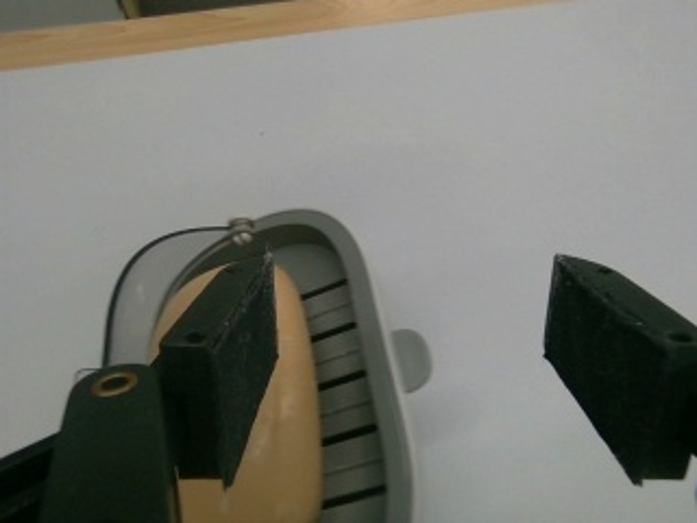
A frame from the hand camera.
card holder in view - No
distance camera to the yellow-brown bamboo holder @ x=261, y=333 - Not in view
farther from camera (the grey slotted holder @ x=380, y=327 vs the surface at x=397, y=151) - The surface at x=397, y=151
